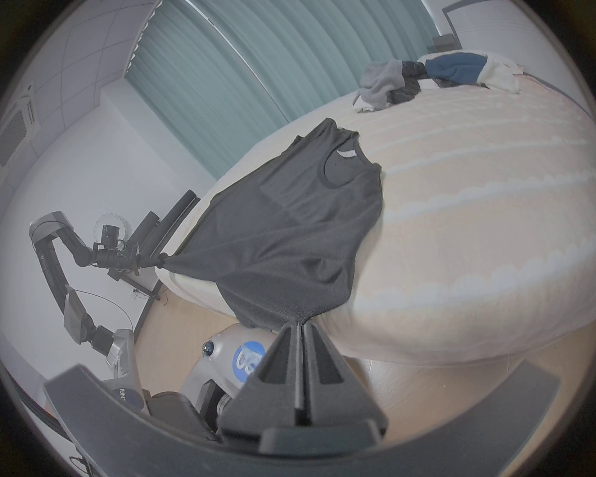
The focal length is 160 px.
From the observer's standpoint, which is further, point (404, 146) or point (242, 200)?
point (242, 200)

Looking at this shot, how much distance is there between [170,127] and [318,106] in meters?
2.209

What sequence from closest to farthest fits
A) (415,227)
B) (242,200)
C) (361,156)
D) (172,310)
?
(415,227) → (361,156) → (242,200) → (172,310)

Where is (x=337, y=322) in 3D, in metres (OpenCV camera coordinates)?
(0.035, 0.072, 0.128)

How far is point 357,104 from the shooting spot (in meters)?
0.386

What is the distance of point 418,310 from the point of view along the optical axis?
0.090 m

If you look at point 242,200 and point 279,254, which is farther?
point 242,200

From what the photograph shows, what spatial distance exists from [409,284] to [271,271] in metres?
0.126

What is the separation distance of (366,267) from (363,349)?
0.096 m

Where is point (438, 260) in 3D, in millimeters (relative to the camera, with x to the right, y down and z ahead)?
(100, 16, 91)

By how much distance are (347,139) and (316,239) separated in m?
0.259

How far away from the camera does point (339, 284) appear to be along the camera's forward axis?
119mm

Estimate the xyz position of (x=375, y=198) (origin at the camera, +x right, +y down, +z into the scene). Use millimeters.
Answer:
(78, -40, 149)

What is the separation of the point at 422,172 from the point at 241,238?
26.1cm

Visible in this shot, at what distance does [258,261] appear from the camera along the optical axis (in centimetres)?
19.2

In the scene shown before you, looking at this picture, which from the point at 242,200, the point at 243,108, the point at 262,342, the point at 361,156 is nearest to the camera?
the point at 361,156

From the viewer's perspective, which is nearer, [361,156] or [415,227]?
[415,227]

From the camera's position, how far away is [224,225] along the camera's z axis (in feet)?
1.136

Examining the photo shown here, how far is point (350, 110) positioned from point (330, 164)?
0.448 metres

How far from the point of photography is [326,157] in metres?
0.284

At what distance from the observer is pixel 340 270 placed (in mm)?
123

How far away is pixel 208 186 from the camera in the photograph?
2397mm

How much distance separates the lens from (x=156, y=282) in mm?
1813
